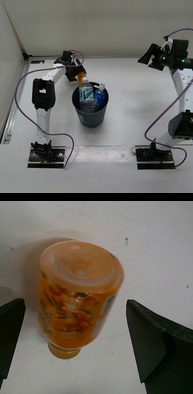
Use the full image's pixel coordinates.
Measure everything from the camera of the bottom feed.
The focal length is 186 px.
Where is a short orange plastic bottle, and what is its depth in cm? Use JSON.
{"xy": [77, 290], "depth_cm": 11.5}
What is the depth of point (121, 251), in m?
0.21
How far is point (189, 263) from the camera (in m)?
0.31
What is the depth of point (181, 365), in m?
0.07
